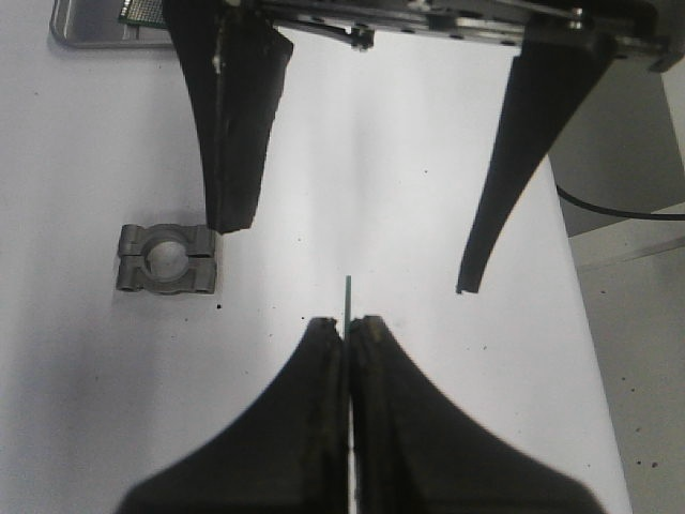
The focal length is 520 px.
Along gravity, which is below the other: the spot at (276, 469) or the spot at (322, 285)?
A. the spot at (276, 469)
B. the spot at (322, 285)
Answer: B
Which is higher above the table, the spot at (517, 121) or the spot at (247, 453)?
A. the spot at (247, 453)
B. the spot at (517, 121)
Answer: A
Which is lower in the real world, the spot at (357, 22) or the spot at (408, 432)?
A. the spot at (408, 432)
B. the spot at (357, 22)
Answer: B
